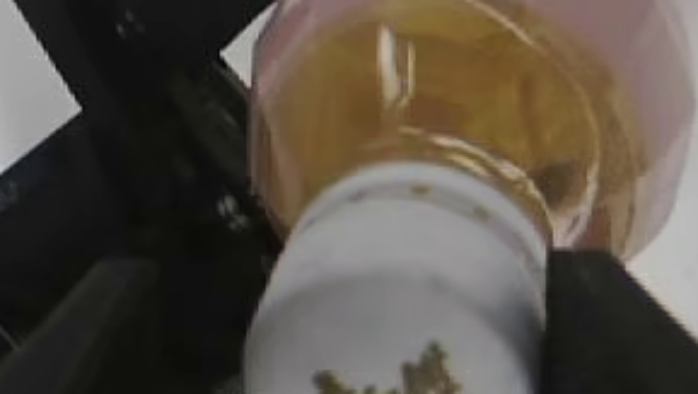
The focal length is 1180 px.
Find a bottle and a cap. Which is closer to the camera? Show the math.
Bottle: at (479, 100), depth ≈ 14.2 cm
Cap: at (392, 349), depth ≈ 11.1 cm
Depths: 11.1 < 14.2
Closer: cap
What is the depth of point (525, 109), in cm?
14.2
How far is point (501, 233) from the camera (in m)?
0.118
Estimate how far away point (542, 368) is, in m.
0.114
